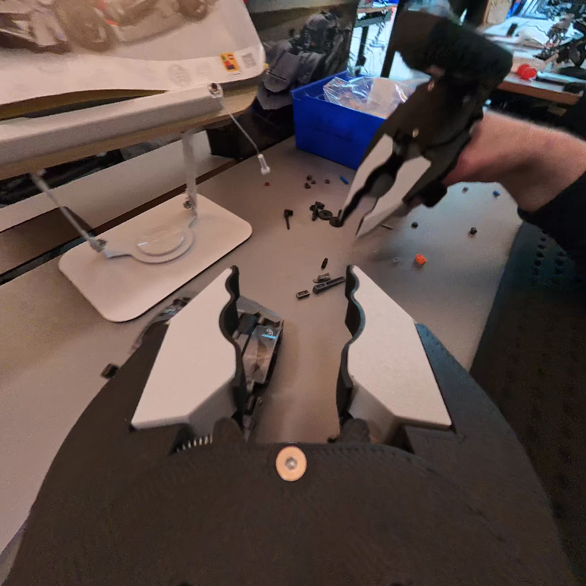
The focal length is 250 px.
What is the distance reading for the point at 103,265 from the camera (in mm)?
326

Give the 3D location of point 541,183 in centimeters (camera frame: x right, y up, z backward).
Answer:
(26.0, 11.4, -25.7)

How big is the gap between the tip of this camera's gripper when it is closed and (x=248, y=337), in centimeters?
9.7

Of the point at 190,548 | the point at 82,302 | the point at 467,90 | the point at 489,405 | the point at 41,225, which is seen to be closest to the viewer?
the point at 190,548

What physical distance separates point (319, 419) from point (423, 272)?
0.798 feet

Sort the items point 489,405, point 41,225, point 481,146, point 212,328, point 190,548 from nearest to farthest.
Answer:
point 190,548 < point 489,405 < point 212,328 < point 481,146 < point 41,225

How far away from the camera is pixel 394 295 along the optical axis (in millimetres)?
317

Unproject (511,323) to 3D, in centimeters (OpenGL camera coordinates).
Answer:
(24.4, -3.4, -27.5)

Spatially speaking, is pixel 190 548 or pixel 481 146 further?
pixel 481 146

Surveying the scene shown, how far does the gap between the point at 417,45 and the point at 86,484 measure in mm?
273

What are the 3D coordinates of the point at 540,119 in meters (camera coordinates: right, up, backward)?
(1.228, 0.859, -1.220)

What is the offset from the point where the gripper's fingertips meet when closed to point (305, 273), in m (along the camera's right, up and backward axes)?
(0.017, 0.011, -0.183)

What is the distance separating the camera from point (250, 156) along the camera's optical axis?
1.747ft

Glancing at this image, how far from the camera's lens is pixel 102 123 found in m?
0.192

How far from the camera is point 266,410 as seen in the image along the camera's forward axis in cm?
23.2

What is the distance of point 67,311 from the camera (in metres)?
0.288

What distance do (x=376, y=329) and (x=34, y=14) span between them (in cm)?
30.0

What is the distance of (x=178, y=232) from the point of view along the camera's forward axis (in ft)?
1.177

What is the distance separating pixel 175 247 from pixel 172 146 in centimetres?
33.9

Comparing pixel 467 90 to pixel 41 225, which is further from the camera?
pixel 41 225

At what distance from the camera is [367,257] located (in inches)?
14.02

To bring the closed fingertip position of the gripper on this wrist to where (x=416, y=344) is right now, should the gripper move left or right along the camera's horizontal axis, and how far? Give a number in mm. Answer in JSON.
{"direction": "right", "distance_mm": 41}

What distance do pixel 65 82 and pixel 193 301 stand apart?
0.678 feet

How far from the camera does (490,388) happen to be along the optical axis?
9.15 inches

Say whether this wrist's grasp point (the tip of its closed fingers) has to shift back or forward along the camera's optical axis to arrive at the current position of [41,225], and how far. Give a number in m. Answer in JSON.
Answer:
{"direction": "forward", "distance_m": 0.223}

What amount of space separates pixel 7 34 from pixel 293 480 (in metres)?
0.299

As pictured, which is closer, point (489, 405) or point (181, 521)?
point (181, 521)
